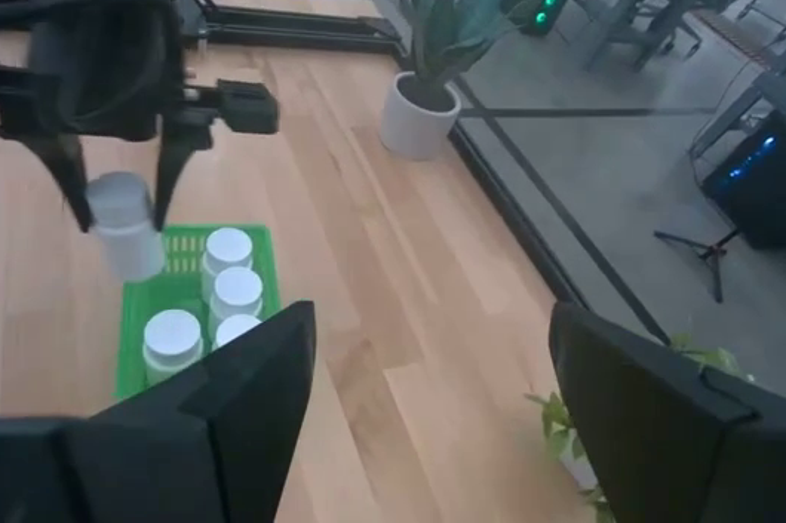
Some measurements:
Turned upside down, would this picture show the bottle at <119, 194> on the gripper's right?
yes
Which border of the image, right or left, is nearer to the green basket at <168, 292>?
left
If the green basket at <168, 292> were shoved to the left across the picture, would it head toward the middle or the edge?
the edge
